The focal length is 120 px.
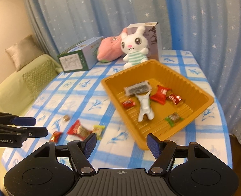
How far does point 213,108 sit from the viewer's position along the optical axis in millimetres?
280

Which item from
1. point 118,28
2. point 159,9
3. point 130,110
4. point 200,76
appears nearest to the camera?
point 130,110

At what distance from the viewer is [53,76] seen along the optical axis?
1243mm

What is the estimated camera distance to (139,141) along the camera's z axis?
206 millimetres

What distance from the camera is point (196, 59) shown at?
594 mm

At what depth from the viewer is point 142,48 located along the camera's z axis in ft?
1.484

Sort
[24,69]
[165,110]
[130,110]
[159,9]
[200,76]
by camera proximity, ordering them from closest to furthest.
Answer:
[165,110], [130,110], [200,76], [159,9], [24,69]

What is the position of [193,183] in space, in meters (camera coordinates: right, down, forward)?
(0.035, 0.040, 0.039)

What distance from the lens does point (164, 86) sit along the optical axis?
1.272 ft

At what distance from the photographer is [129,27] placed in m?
0.484

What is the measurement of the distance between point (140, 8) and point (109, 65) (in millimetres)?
388

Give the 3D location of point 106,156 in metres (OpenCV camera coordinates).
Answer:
(-0.033, 0.139, 0.259)

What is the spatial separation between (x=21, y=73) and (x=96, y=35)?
3.247 ft

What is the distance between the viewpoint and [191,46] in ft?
1.917

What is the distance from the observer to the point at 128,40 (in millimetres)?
459

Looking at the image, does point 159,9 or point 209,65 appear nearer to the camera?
point 159,9

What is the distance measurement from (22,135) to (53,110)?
0.339m

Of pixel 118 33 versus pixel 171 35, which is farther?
pixel 118 33

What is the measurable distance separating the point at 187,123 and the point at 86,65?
1.820ft

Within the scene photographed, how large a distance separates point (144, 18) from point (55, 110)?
0.661 meters

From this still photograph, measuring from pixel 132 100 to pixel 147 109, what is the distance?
0.078 meters

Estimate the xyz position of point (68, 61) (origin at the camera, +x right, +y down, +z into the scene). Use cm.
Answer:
(-29.7, -21.2, 62.2)

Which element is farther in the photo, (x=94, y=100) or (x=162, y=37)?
(x=162, y=37)
